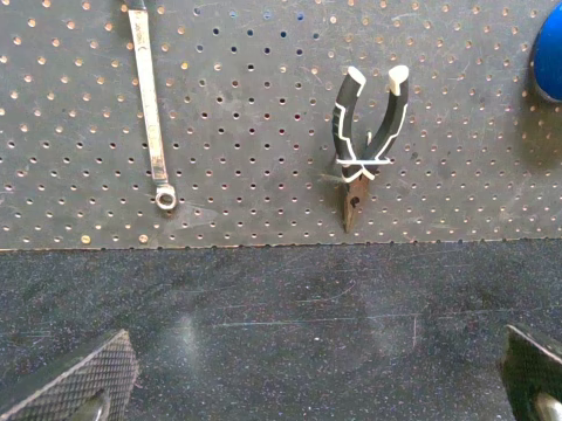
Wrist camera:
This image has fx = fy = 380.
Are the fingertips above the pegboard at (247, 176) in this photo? No.
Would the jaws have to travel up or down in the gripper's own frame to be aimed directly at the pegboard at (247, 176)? The gripper should go down.
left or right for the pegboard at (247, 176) Looks like left.
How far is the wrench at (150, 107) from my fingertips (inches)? Estimated at 10.6 in.
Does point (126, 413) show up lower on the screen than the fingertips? Yes.
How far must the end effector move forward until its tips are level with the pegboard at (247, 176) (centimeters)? Still 25.0 cm.
